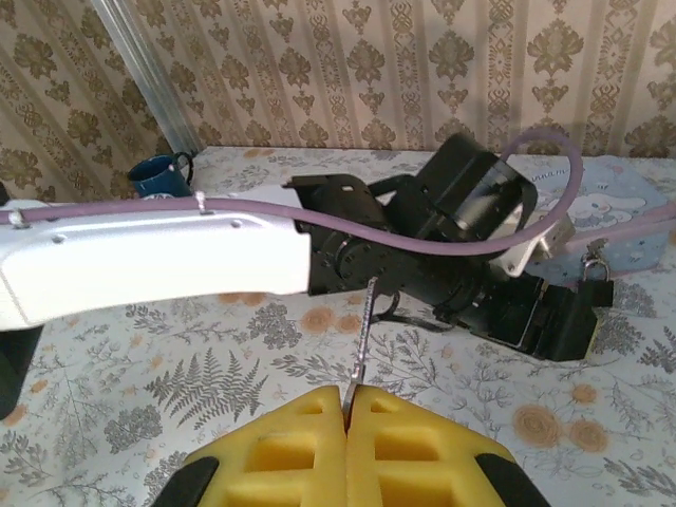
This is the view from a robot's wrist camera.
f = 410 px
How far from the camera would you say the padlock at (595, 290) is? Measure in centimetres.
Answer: It's about 43.0 cm away.
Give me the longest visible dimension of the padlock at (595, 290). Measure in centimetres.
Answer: I'd guess 5.1 cm.
